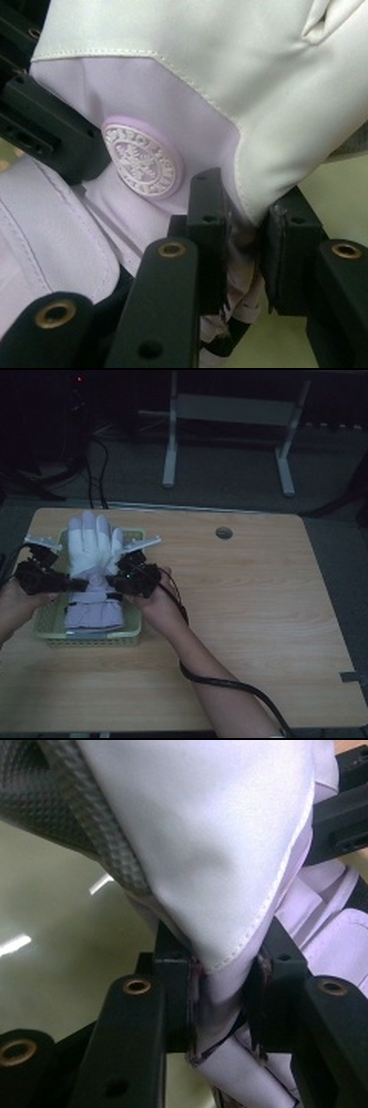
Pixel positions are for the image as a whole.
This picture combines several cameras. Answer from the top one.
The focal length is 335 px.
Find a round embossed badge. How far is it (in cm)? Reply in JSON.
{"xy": [141, 161], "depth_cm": 9.6}
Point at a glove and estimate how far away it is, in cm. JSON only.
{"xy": [250, 69], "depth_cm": 7.7}
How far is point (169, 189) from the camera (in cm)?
9.8
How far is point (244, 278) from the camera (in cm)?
9.6
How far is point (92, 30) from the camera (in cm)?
8.4
